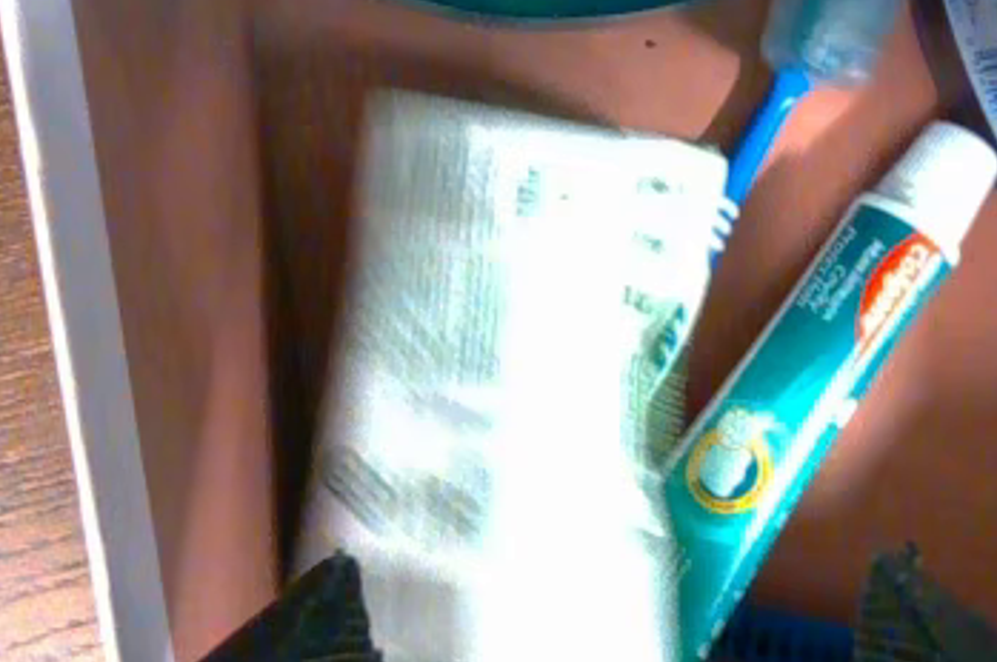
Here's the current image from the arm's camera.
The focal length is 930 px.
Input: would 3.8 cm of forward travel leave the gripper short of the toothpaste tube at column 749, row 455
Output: Yep
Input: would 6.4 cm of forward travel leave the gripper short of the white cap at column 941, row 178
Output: Yep
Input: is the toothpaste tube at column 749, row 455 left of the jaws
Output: Nope
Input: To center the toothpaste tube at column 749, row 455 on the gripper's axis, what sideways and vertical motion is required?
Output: 2.3 cm right / 2.8 cm down
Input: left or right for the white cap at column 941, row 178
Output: Right
